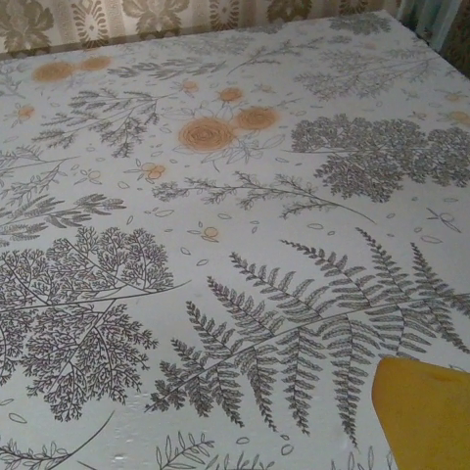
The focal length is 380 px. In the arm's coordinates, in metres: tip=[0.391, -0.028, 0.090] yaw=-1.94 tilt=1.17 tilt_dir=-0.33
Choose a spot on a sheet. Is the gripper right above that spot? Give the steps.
Sheet: pixel (181, 237)
Going straight down, the gripper lands at: (199, 453)
Offset right in the image: about -0.005 m
Offset up in the image: about 0.110 m
Image right, in the arm's axes = (cos(yaw), sin(yaw)) = (cos(-1.94), sin(-1.94)) = (-0.361, -0.933)
Image up, in the arm's axes = (-sin(yaw), cos(yaw)) = (0.933, -0.361)
Move = offset right * image right + offset up * image up = -0.005 * (-0.361, -0.933) + 0.110 * (0.933, -0.361) = (0.104, -0.035) m
Goal = tip + move = (0.391, -0.028) + (0.104, -0.035) = (0.495, -0.063) m
Distance to move = sqrt(0.104^2 + (-0.035)^2) = 0.110 m
Lined up (within 0.02 m)? 0.110 >= 0.02, so no
